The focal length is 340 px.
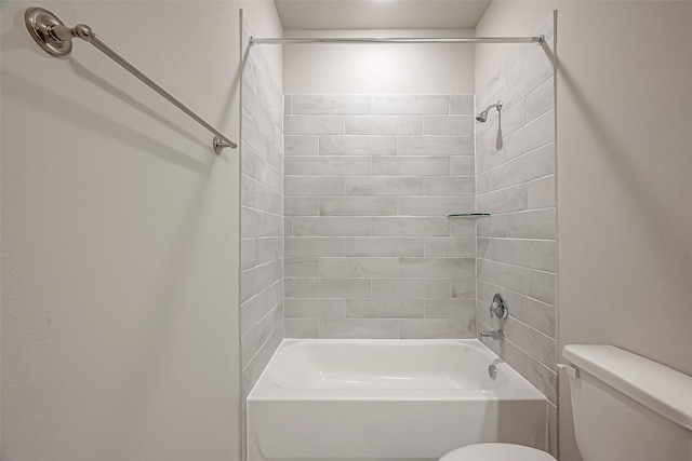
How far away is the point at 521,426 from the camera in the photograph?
1.43 meters

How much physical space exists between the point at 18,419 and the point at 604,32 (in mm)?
1748

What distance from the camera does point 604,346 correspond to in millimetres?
1120

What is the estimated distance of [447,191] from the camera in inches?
91.0

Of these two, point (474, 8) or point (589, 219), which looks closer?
point (589, 219)

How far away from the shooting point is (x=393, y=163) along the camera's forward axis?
2305 mm

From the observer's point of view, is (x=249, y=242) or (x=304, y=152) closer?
(x=249, y=242)

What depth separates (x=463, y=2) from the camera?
6.84ft

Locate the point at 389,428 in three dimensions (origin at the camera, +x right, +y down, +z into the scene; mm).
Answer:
(184, 830, 1418)

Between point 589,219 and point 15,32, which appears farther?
point 589,219

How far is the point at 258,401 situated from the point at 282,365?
53 centimetres

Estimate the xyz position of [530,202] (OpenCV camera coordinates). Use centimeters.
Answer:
(86, -13, 158)

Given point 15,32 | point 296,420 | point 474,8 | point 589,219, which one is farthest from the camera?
point 474,8

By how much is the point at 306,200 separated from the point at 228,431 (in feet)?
4.67

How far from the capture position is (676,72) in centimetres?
88

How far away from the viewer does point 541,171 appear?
149 centimetres

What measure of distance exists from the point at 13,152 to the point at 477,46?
254 centimetres

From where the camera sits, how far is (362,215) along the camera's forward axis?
7.57 ft

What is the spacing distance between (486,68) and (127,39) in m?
2.07

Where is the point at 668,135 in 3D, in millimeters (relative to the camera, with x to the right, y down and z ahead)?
(860, -253, 900)

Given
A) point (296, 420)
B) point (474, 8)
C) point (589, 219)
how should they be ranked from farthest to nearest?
point (474, 8), point (296, 420), point (589, 219)

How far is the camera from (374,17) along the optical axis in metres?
2.22

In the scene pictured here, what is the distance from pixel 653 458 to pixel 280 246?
1.88 meters
